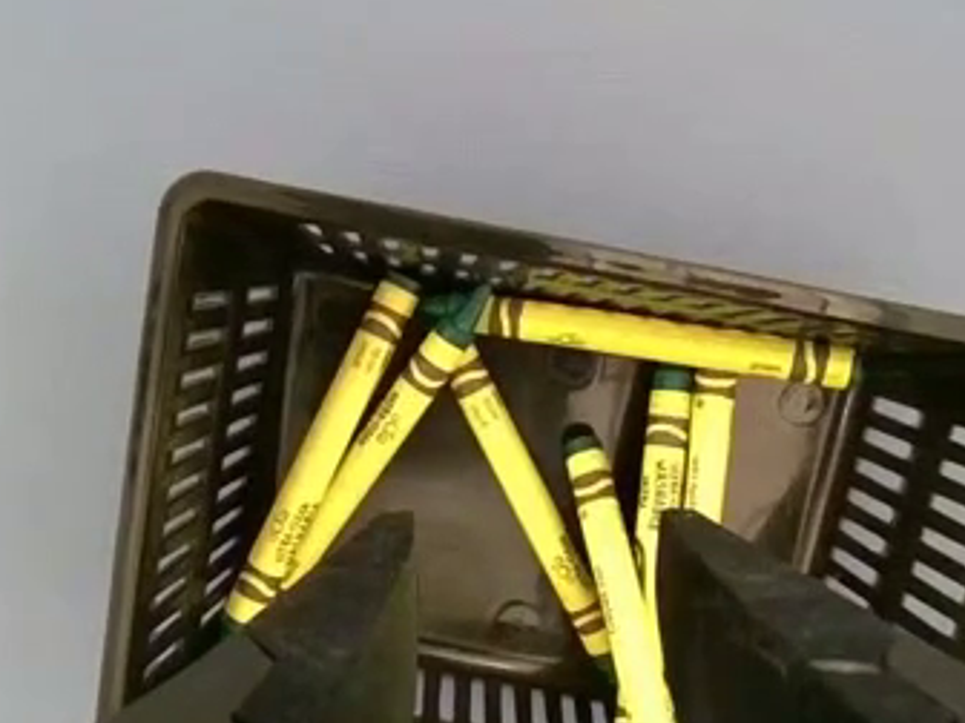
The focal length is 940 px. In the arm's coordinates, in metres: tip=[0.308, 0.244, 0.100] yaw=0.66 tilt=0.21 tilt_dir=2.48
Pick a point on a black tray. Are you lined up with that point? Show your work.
Black tray: pixel (590, 560)
Where the gripper would land: (530, 415)
Error right in the image ≈ 0.013 m
Error up in the image ≈ -0.033 m
Image right, in the arm's axes = (cos(yaw), sin(yaw)) = (cos(0.66), sin(0.66)) = (0.790, 0.613)
Image up, in the arm's axes = (-sin(yaw), cos(yaw)) = (-0.613, 0.790)
Move = error right · image right + error up · image up = 0.013 · (0.790, 0.613) + (-0.033) · (-0.613, 0.790) = (0.030, -0.018) m
Target = tip + move = (0.308, 0.244) + (0.030, -0.018) = (0.338, 0.226) m
Length of the move = √(0.030² + (-0.018)²) = 0.035 m
Lined up (within 0.02 m)? 0.035 ≥ 0.02, so no
